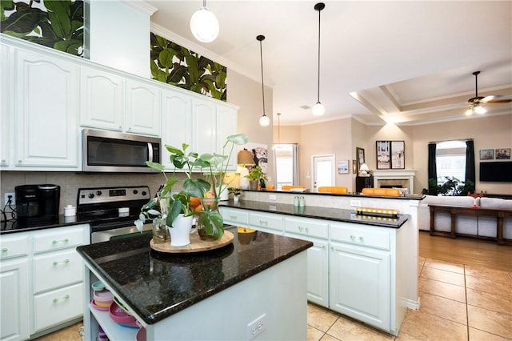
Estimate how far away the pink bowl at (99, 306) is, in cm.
115.5
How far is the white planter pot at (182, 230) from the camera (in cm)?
114.7
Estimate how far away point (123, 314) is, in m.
1.016
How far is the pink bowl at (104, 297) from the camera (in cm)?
115.2
